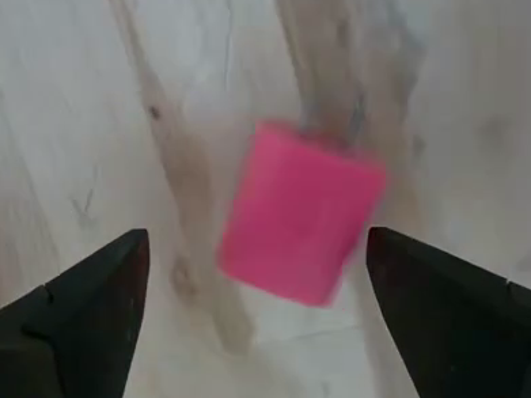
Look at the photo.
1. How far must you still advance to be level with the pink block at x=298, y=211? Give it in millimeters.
11
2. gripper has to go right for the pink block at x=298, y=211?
yes
